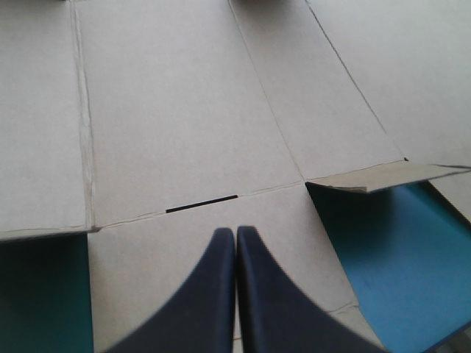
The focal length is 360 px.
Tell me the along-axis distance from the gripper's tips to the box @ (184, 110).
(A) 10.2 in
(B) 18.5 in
A
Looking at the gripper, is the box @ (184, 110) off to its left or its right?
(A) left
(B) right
A
